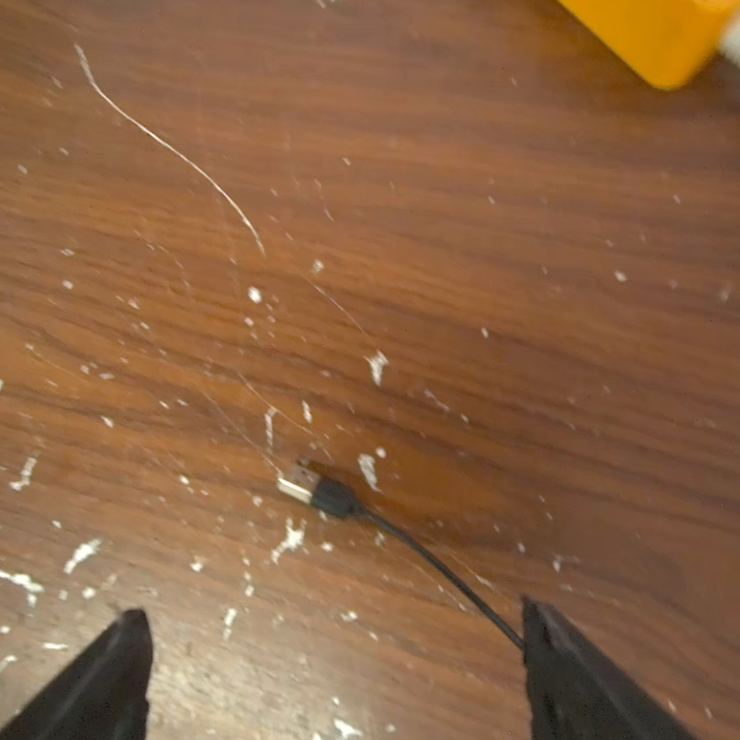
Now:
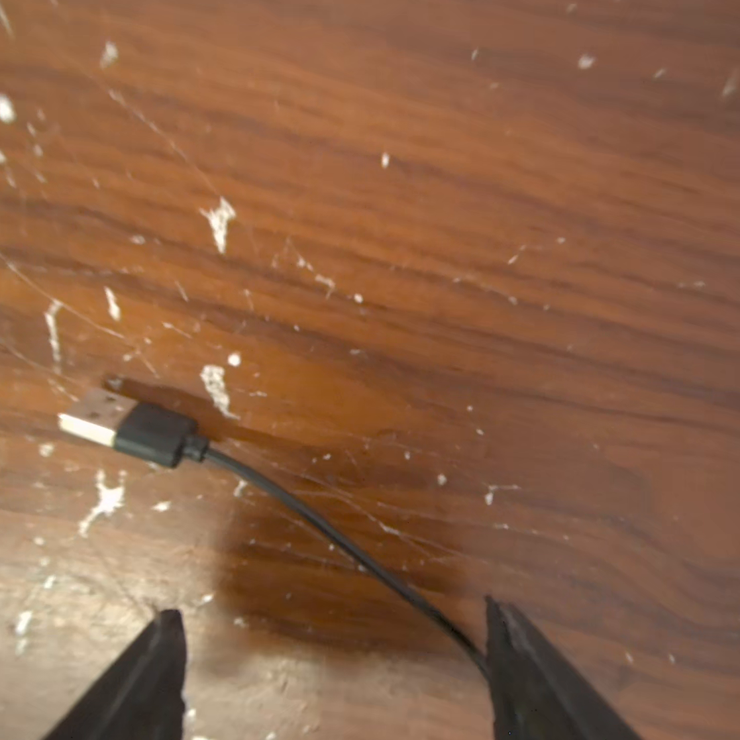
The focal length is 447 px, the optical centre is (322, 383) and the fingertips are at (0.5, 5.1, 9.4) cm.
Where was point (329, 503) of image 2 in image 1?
[441, 555]
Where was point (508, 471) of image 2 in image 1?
[571, 547]
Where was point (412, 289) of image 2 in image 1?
[501, 415]
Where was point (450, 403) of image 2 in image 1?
[527, 493]
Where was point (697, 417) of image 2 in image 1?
[717, 521]
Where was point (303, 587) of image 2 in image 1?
[419, 615]
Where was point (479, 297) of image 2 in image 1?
[548, 423]
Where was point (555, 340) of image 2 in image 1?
[603, 456]
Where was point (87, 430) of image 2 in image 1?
[293, 491]
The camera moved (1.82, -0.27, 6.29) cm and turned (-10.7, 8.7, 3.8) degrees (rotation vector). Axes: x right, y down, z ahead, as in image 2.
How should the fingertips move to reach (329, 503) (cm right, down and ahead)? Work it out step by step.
Match in image 1: (441, 555)
Lens distortion: small, but non-square pixels can throw off triangulation
Depth by eye ≈ 10.8 cm
Right of the camera ≈ 0.2 cm
Down from the camera ≈ 2.7 cm
Offset = (right, down, depth) − fingertips = (0.2, 2.7, 10.8) − (0.5, 5.1, 9.4) = (-0.3, -2.4, 1.4) cm
Between the fingers? no
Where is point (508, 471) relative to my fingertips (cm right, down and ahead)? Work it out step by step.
Match in image 1: (571, 547)
Lens distortion: small, but non-square pixels can throw off triangulation
Depth by eye ≈ 10.8 cm
Right of the camera = (x − centre x) × depth / focal length = (508 − 322) × 10.8 / 447 = 4.5 cm
Down from the camera = (y − centre y) × depth / focal length = (471 − 383) × 10.8 / 447 = 2.1 cm
Offset = (right, down, depth) − fingertips = (4.5, 2.1, 10.8) − (0.5, 5.1, 9.4) = (4.0, -3.0, 1.4) cm
Between the fingers? no
